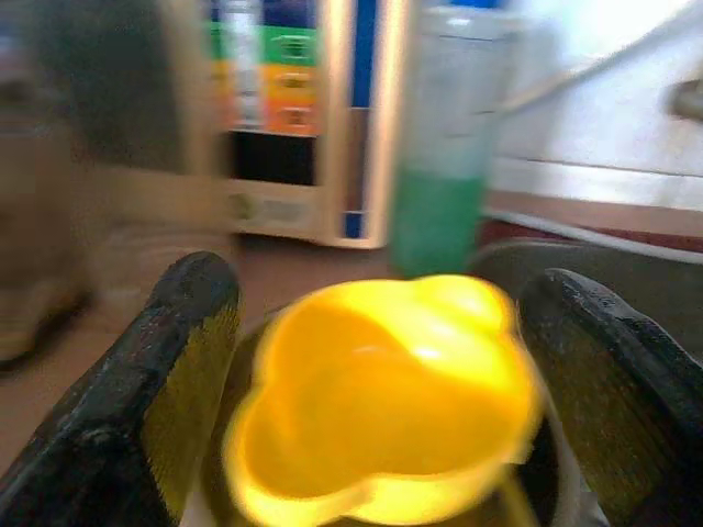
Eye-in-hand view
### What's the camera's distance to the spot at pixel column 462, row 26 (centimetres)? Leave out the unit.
23.1

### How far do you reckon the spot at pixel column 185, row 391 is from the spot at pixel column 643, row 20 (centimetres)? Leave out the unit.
46.0

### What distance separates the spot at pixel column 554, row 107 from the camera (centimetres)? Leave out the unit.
41.7

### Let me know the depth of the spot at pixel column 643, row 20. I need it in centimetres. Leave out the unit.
37.1

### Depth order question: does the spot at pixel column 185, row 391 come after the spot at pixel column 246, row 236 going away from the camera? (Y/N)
N

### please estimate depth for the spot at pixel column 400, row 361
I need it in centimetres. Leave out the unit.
21.4

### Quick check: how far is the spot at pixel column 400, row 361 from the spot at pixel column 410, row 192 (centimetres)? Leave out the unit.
12.0

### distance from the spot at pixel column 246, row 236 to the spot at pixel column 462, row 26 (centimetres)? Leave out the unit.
20.4

